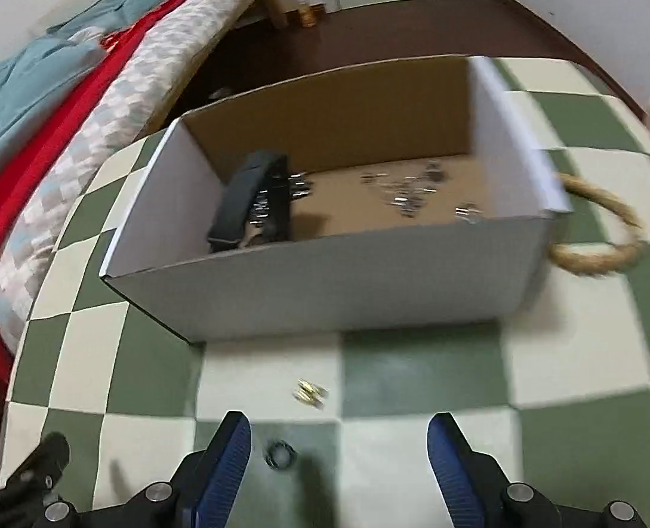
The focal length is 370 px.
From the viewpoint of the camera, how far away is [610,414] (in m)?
0.115

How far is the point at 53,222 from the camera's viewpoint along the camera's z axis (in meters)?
0.376

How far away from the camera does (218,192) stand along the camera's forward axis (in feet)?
0.806

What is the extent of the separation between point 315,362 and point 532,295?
110 millimetres

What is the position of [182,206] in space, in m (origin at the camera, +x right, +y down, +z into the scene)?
(-0.083, -0.036, 0.203)

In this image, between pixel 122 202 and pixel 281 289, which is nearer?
pixel 281 289

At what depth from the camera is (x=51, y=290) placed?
28.1 cm

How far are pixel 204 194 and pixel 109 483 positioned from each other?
189 mm

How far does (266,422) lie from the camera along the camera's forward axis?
158 mm

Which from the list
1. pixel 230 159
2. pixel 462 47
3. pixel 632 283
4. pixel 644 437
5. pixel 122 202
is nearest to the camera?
pixel 644 437

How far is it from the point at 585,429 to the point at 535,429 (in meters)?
0.025

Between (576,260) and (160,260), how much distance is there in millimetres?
213

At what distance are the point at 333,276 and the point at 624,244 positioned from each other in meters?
0.166

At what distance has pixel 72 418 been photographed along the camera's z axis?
7.60 inches

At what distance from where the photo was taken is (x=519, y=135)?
122mm

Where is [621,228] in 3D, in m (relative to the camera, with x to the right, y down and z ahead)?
(0.169, -0.029, 0.162)

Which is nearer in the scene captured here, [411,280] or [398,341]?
[411,280]

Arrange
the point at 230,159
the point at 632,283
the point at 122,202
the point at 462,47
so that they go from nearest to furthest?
the point at 632,283
the point at 230,159
the point at 122,202
the point at 462,47

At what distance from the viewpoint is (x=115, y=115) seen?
1.660 feet

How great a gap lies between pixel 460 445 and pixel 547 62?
36.9 centimetres

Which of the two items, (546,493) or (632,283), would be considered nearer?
(546,493)

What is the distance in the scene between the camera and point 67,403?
0.201m

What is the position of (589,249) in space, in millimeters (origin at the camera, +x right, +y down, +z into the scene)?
(141, -14, 161)
